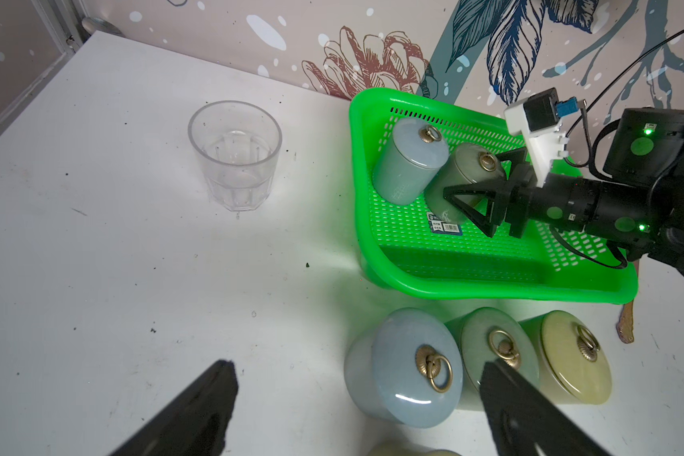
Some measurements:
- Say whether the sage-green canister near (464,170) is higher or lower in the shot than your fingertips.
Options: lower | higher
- higher
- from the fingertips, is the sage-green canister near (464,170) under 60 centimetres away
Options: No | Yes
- Yes
